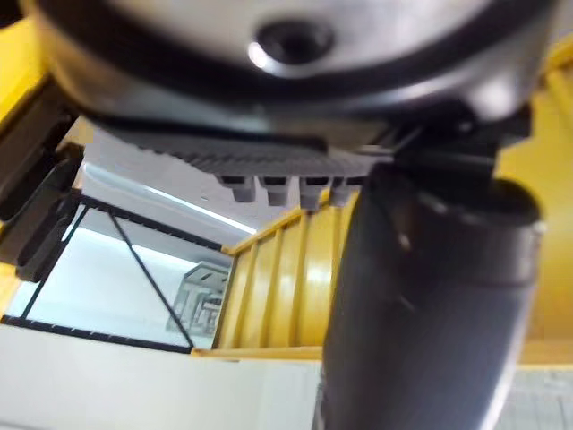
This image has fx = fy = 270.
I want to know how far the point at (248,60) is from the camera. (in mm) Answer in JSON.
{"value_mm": 45}
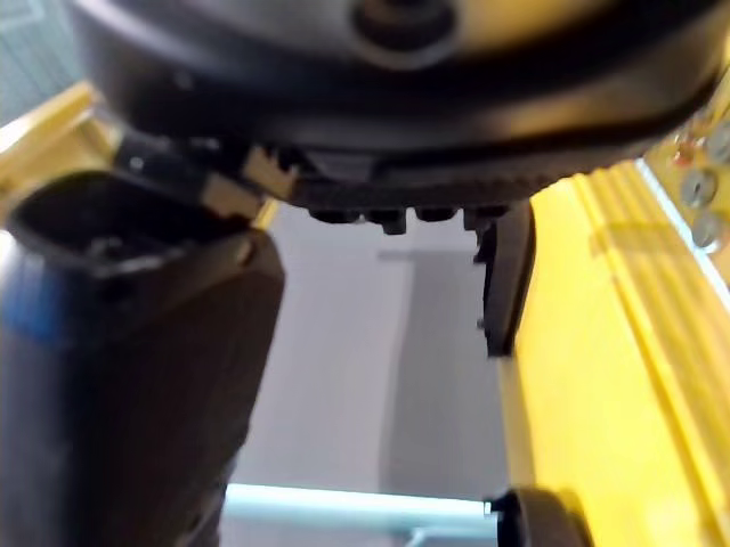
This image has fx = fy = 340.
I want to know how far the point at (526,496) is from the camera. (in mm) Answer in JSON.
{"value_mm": 258}
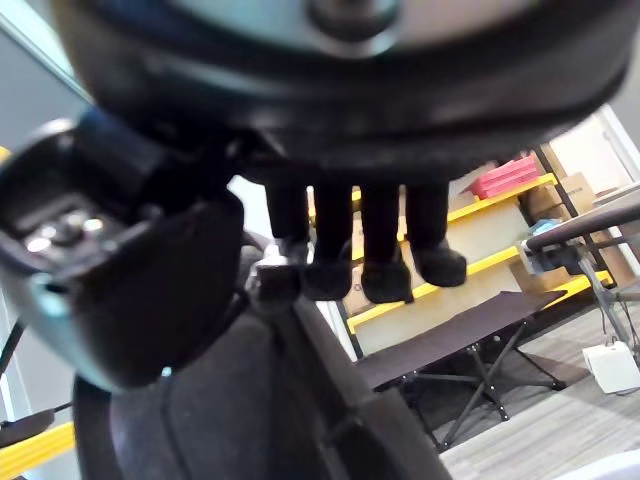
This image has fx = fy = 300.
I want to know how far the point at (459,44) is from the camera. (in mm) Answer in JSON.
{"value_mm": 43}
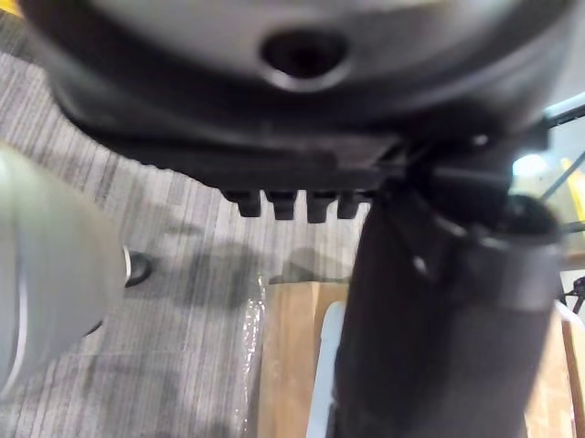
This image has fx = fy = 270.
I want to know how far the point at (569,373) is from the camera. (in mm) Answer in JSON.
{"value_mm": 356}
